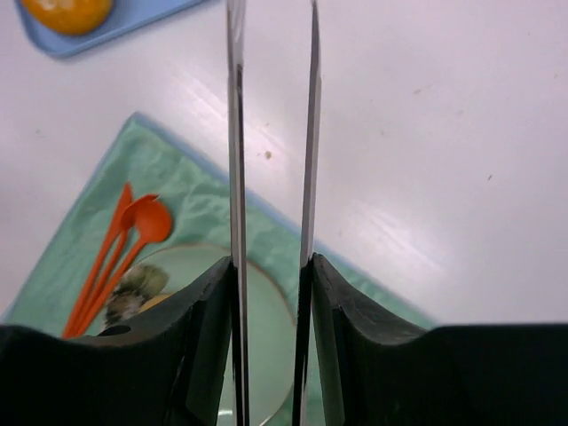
Measured left/right from the fingertips, the blue tray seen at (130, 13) sits 0.147m left.
Measured left/right from the fingertips, the sea-green cloth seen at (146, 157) sits 0.128m left.
In camera coordinates, the sea-green cloth has a depth of 0.338m.
The forward offset of the blue tray from the gripper's fingertips along the gripper's pointing direction is 0.294m.
